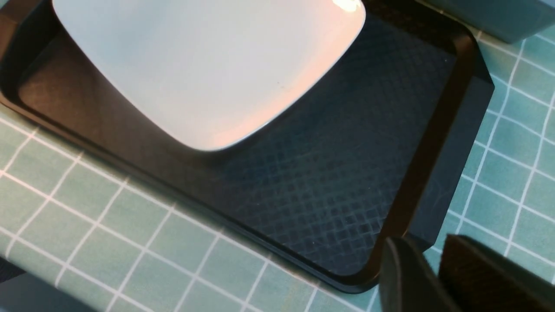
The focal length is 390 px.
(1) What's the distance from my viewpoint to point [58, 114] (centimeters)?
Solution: 35.8 centimeters
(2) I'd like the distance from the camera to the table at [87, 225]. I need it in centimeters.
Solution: 33.3 centimeters
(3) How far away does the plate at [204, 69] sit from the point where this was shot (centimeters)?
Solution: 38.0 centimeters
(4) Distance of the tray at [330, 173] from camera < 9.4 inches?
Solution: nope
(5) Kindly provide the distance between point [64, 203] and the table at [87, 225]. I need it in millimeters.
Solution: 28 millimeters
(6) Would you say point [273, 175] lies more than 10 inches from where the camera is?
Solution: yep
